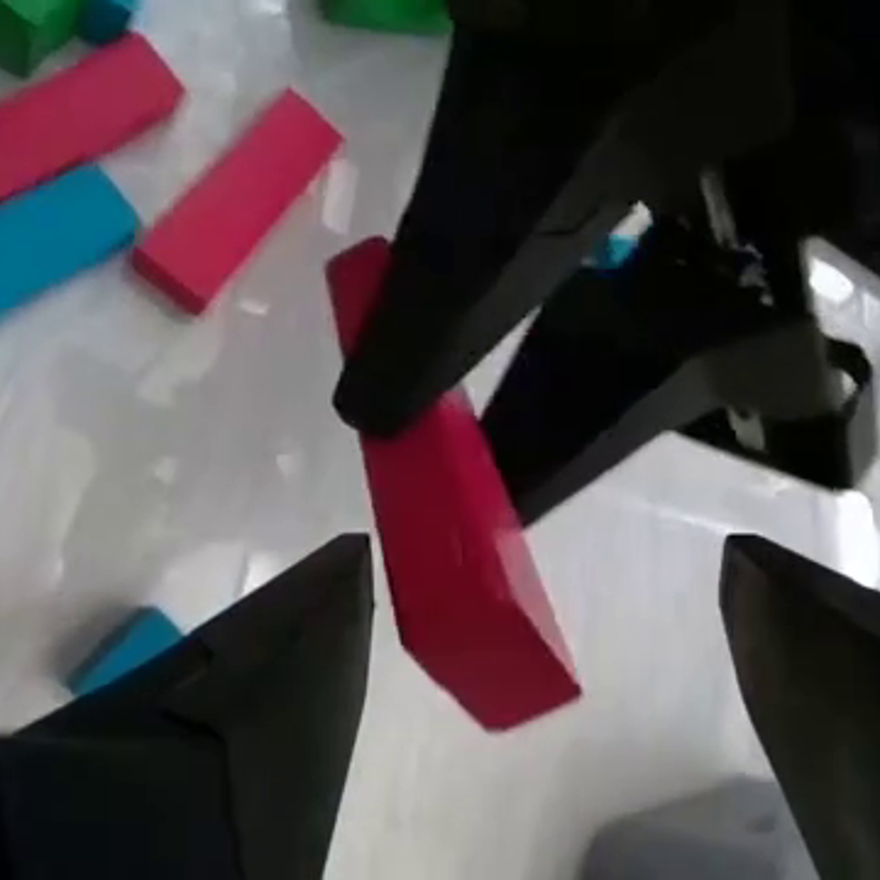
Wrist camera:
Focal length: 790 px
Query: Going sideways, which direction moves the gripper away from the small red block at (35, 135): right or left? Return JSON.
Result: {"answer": "right"}
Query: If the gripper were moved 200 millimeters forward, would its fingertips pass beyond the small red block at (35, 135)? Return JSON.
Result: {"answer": true}
